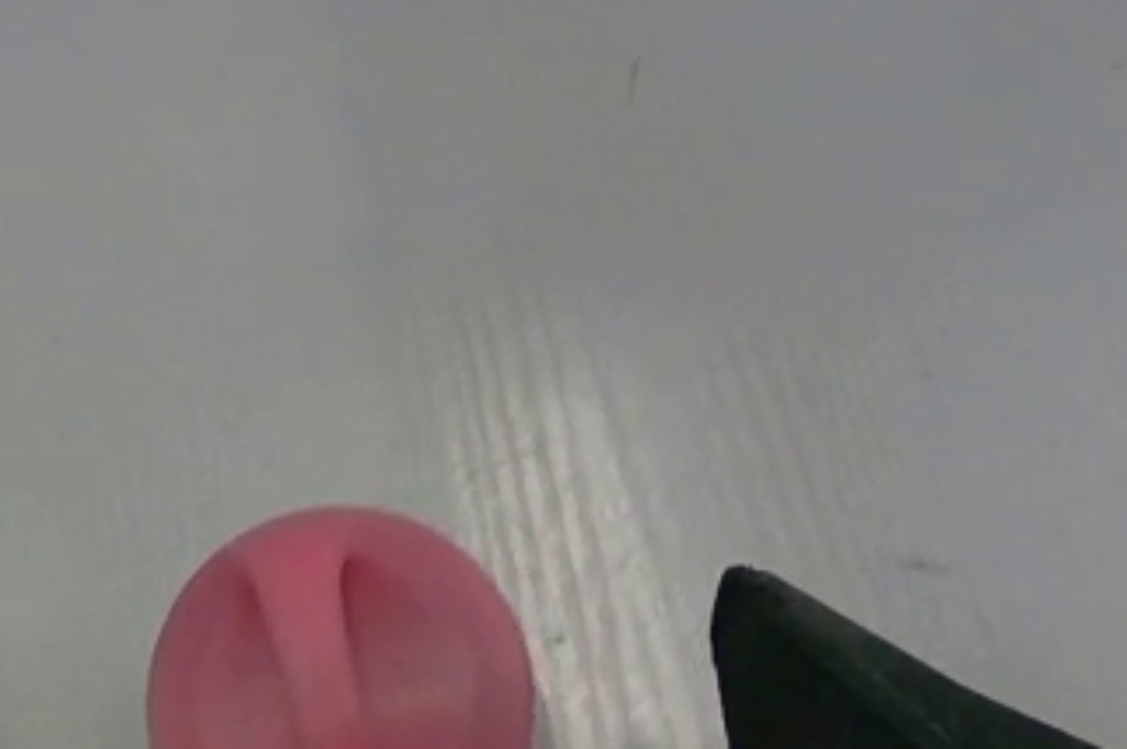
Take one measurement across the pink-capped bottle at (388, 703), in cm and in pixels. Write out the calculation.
True size: about 4.1 cm
Edge pixels: (148, 703), (537, 703)
Size in pixels = 537 - 148 = 389 px
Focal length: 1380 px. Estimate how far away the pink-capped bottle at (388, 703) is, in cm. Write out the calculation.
Depth = focal length * true size / size in pixels = 1380 * 4.1 / 389 = 14.5 cm
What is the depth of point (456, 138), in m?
0.29
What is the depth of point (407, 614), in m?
0.14
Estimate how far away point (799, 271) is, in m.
0.28
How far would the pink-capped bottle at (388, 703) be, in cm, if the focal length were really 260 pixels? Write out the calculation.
Depth = focal length * true size / size in pixels = 260 * 4.1 / 389 = 2.7 cm
